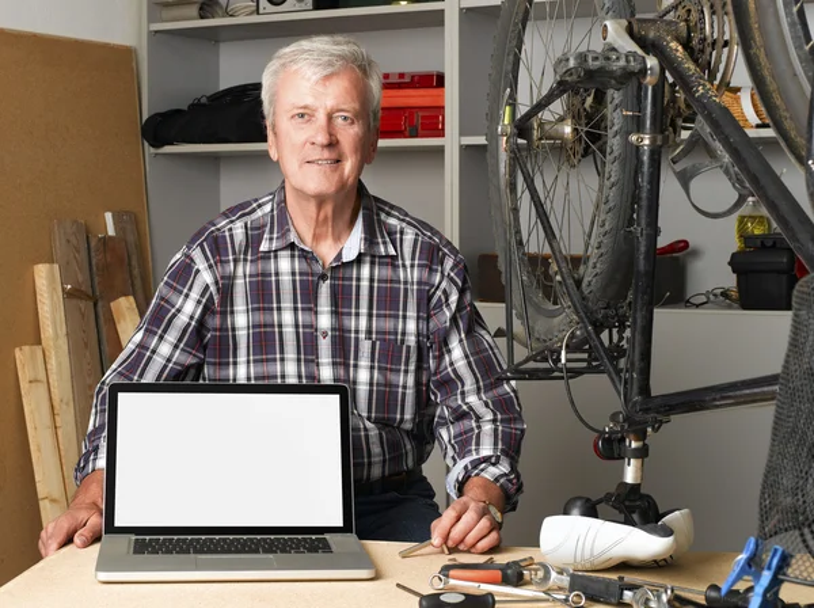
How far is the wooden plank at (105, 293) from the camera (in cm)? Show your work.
Opposite edges: (94, 236), (106, 370)
Real size ≈ 38.0 cm
Size in the image = sqrt((106 - 94)^2 + (370 - 236)^2) = 135 px
Focal length ≈ 1120 px
Distance = focal length * real size / size in the image = 1120 * 38.0 / 135 = 315.3 cm
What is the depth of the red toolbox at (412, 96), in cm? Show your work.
Opposite edges: (381, 98), (444, 97)
Real size ≈ 17.3 cm
Size in the image = sqrt((444 - 381)^2 + (98 - 97)^2) = 63 px
Distance = focal length * real size / size in the image = 1120 * 17.3 / 63 = 307.6 cm
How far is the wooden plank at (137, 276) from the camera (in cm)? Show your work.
Opposite edges: (121, 210), (141, 314)
Real size ≈ 31.0 cm
Size in the image = sqrt((141 - 121)^2 + (314 - 210)^2) = 106 px
Distance = focal length * real size / size in the image = 1120 * 31.0 / 106 = 327.5 cm
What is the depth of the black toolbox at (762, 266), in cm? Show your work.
Opposite edges: (762, 234), (762, 310)
Real size ≈ 18.1 cm
Size in the image = 310 - 234 = 76 px
Distance = focal length * real size / size in the image = 1120 * 18.1 / 76 = 266.7 cm
